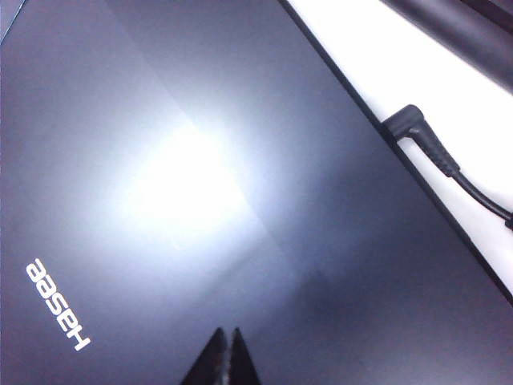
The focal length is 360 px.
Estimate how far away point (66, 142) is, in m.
0.176
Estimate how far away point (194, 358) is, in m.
0.165
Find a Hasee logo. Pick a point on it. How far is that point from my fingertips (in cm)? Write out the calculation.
Where the fingertips would meet: pixel (227, 333), depth ≈ 9.6 cm
Hasee logo: pixel (58, 305), depth ≈ 17.8 cm
Forward = object depth − fingertip depth = 17.8 − 9.6 = 8.2 cm
Right of the fingertips ≈ -9.0 cm
Down from the fingertips ≈ 1.8 cm
Distance = √(forward² + right² + down²) = √(8.2² + (-9.0)² + 1.8²) = 12.3 cm
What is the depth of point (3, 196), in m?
0.184
